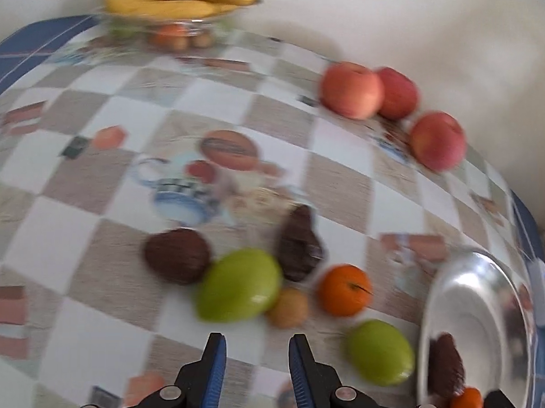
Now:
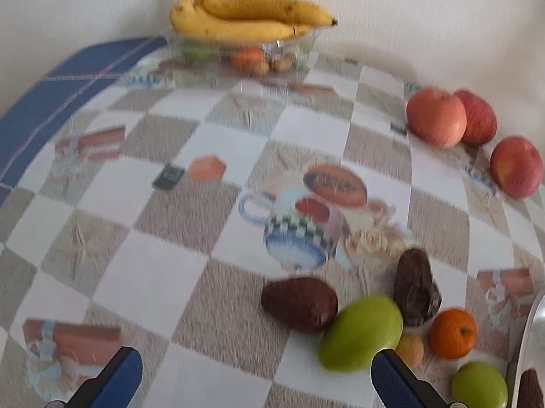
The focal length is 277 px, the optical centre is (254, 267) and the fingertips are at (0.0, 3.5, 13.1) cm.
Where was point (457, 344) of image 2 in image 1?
[346, 300]
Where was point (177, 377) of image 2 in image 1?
[71, 330]
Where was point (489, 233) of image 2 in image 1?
[396, 199]
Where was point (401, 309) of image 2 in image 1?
[281, 262]
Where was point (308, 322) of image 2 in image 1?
[182, 272]
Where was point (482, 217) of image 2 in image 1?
[389, 183]
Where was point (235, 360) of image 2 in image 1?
[120, 313]
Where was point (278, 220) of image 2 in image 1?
[167, 182]
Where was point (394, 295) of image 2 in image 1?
[278, 250]
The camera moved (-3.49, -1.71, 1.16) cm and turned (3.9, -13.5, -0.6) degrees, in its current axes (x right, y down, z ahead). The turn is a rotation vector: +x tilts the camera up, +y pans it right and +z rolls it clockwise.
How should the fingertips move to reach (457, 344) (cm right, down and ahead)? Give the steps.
Match in image 1: (346, 300)
Lens distortion: too large to triangulate
Estimated depth ≈ 14.1 cm
Right of the camera ≈ 13.3 cm
Down from the camera ≈ 5.0 cm
From the fingertips = (right, down, depth) − fingertips = (13.3, 5.0, 14.1) − (0.0, 3.5, 13.1) = (13.3, 1.5, 1.0) cm
Between the fingers? no
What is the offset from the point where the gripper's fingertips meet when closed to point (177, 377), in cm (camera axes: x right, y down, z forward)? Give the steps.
Match in image 1: (71, 330)
Lens distortion: large, but it has little effect on this depth
Without the rotation = (71, 330) rotated by (-3.9, 13.5, 0.6) degrees = (151, 340)
Parallax in y = 340 − 377 = -37 px
Pixels from centre = 340 − 267 = 73 px
Depth = (focal length × move down − pixels from centre × move ahead) / parallax = (277 × (-1.71) − 73 × 1.16) / (-37) = (-473.67 − 84.68) / (-37) = -558.35 / (-37) = 15.1 cm
Right of the camera ≈ -4.5 cm
Down from the camera ≈ 6.5 cm
From the fingertips = (right, down, depth) − fingertips = (-4.5, 6.5, 15.1) − (0.0, 3.5, 13.1) = (-4.5, 3.0, 2.0) cm
Between the fingers? no
